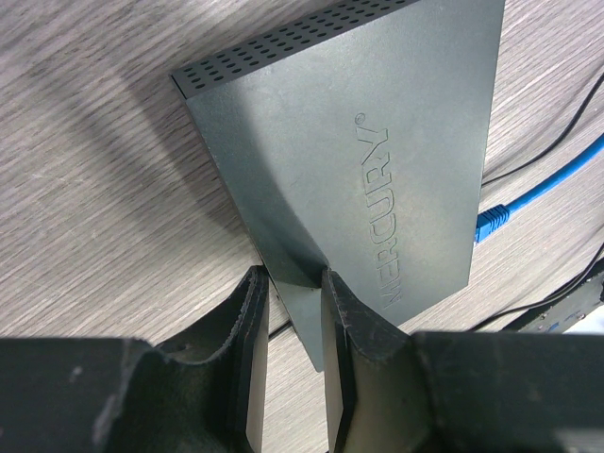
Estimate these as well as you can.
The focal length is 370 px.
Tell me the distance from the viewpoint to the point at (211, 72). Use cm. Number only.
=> 9.8
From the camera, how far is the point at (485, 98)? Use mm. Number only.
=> 128
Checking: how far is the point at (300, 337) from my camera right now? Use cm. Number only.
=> 16.7
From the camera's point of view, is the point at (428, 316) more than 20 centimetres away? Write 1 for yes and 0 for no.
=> 1
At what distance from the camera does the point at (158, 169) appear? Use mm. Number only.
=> 120
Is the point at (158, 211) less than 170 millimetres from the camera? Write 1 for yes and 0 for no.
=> 1
